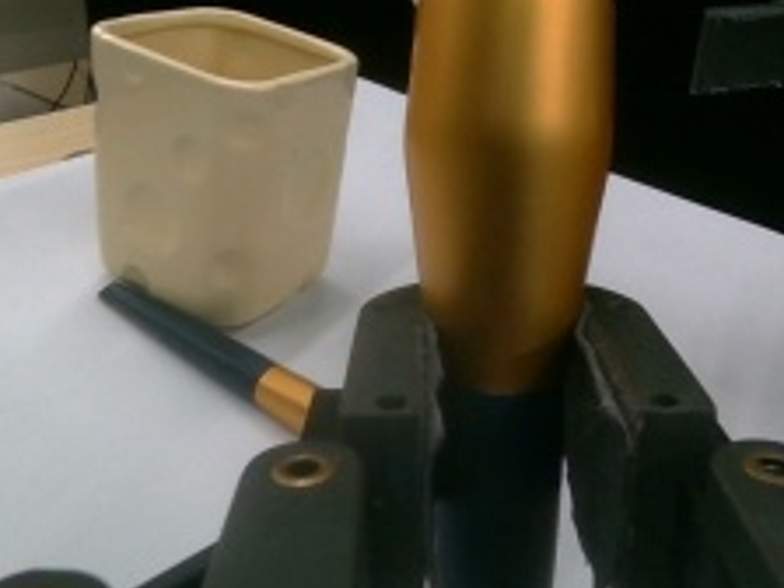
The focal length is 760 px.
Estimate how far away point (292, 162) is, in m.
0.287
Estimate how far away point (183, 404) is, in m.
0.278
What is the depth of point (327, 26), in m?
1.086
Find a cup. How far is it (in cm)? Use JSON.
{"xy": [225, 89], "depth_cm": 25.5}
